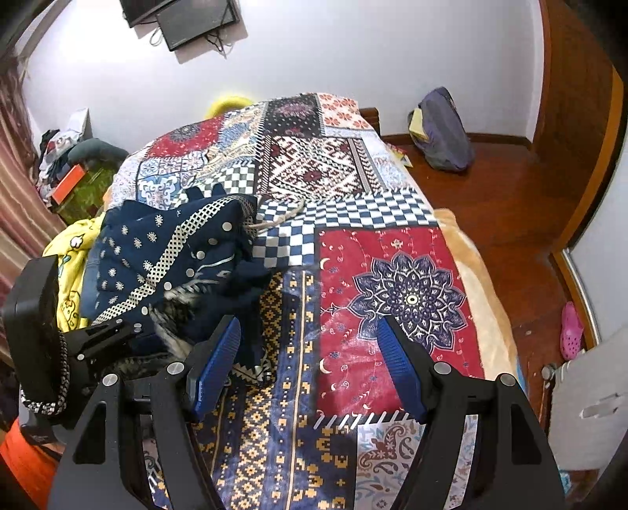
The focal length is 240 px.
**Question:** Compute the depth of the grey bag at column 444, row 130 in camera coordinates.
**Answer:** approximately 997 millimeters

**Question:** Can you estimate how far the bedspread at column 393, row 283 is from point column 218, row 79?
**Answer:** approximately 1404 millimeters

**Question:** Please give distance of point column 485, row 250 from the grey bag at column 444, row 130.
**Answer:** approximately 680 millimeters

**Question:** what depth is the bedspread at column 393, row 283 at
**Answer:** approximately 232 millimeters

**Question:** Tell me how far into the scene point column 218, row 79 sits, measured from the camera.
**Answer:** approximately 1002 millimeters

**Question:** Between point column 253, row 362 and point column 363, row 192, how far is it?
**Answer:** approximately 301 millimeters

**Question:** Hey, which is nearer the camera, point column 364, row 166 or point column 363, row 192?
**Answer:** point column 363, row 192

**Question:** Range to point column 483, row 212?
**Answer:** approximately 904 millimeters

